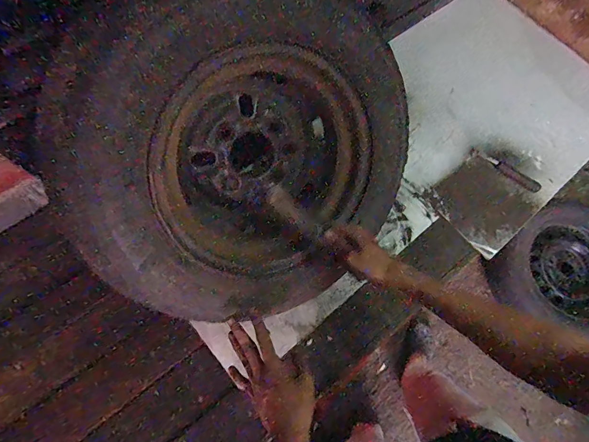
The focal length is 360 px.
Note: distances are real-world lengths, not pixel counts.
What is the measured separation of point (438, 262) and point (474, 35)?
0.522m

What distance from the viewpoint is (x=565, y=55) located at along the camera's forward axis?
31.91 inches

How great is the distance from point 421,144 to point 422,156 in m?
0.028

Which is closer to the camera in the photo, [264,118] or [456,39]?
[264,118]

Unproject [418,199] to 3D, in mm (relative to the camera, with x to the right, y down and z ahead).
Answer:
(267, -46, 761)

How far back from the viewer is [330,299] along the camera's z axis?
0.698 metres

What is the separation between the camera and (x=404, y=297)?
0.685m

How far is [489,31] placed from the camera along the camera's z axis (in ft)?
2.596

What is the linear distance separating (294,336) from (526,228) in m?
0.541

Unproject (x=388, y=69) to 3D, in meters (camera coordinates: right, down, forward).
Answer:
(0.142, -0.229, 0.538)

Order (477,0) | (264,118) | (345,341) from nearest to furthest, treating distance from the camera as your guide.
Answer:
(264,118), (345,341), (477,0)

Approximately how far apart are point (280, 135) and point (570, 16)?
32.85 inches

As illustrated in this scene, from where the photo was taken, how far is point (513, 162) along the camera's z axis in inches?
29.88

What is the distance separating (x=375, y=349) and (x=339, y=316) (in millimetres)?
93

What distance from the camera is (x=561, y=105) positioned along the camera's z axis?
0.811 m

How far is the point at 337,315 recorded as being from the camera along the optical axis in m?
0.699

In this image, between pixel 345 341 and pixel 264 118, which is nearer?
pixel 264 118

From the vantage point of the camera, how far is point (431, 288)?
691mm

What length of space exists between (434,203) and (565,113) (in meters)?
0.419

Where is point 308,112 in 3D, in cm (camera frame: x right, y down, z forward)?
(2.3, -17.6, 59.3)

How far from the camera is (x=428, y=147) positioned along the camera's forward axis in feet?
2.581

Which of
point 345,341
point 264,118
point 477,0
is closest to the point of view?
point 264,118

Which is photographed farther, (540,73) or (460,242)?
(540,73)
